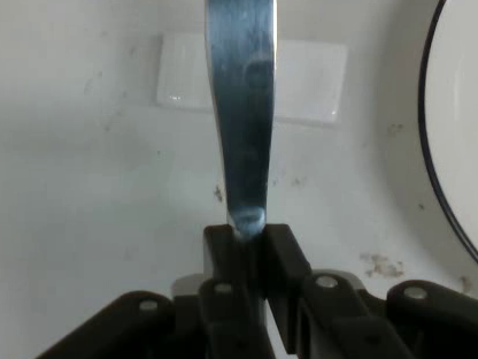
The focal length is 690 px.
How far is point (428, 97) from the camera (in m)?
0.247
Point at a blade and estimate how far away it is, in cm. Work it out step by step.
Position in the image: (239, 135)
Edge pixels: (210, 75), (274, 75)
Size in pixels = 274 − 210 = 64 px
Actual size ≈ 1.6 cm
Depth = focal length × actual size / size in pixels = 690 × 1.6 / 64 = 17.2 cm
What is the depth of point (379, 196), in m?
0.282
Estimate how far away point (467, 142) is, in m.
0.257
